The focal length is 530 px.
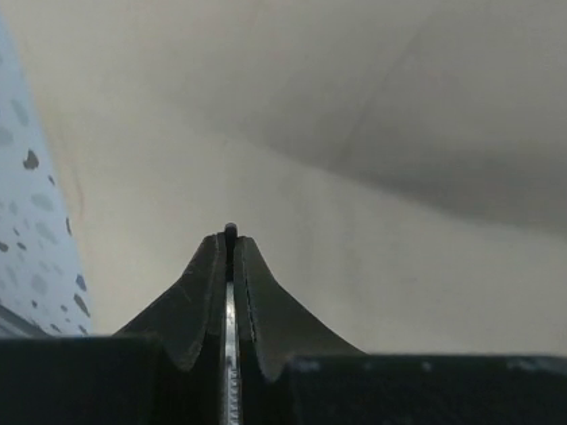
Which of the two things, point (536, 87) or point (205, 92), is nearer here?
point (536, 87)

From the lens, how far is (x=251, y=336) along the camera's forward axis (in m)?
0.08

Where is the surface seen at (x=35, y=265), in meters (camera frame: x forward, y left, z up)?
(0.357, 0.172, -0.037)

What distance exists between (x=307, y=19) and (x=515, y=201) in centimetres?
7.9

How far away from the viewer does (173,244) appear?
0.25 m

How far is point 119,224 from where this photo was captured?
0.27 meters

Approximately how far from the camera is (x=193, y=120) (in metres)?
0.20

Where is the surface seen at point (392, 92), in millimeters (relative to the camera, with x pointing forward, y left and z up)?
(155, -31, 35)

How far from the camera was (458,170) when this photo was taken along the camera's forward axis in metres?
0.16

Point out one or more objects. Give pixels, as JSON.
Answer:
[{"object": "slim metal instrument", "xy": [226, 360]}]

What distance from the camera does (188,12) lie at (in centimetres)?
17.6

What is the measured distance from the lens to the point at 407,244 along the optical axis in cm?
18.2

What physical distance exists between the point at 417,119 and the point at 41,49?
0.17 metres

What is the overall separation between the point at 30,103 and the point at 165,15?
116mm

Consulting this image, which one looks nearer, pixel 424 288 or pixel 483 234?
pixel 483 234

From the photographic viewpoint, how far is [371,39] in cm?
15.0

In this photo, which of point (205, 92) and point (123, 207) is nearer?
point (205, 92)

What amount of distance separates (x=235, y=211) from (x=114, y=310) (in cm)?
15.2
